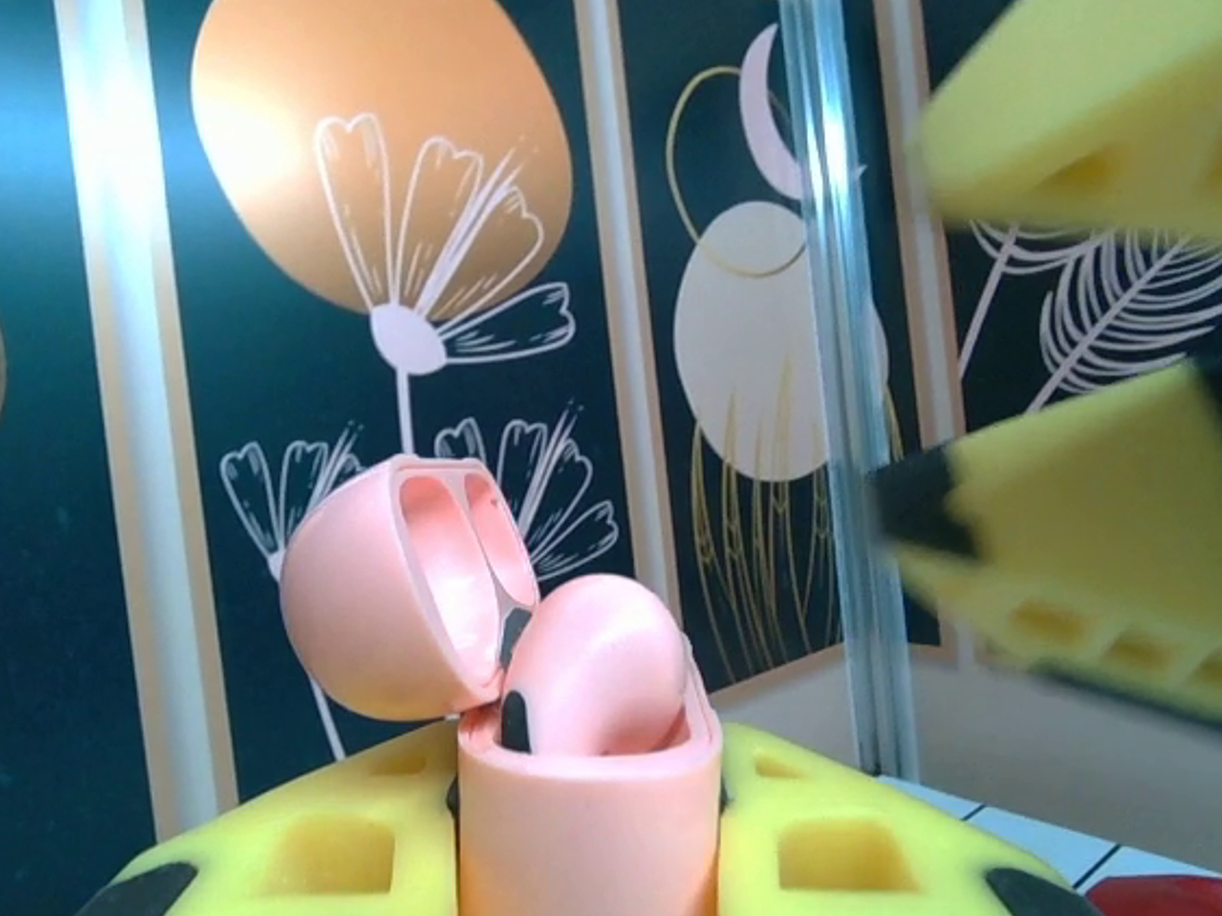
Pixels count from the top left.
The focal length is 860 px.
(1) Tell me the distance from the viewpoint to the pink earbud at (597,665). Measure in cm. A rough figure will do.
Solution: Roughly 7 cm.
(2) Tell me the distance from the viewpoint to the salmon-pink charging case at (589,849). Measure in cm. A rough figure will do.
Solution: Roughly 7 cm.
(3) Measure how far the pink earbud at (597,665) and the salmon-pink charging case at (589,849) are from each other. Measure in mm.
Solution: Roughly 14 mm.
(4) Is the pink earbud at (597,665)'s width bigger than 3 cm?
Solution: No.
